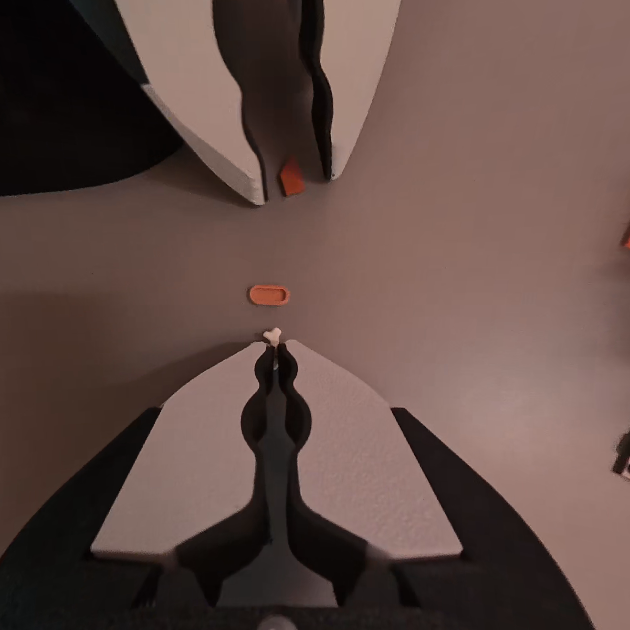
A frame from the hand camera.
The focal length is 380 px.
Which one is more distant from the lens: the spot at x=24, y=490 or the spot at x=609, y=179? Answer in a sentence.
The spot at x=609, y=179, it's more distant.

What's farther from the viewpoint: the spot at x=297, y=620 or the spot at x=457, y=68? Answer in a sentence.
The more distant is the spot at x=457, y=68.

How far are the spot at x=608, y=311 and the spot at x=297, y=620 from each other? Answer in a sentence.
My estimate is 166 mm.

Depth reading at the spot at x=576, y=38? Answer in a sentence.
The spot at x=576, y=38 sits about 179 mm away.

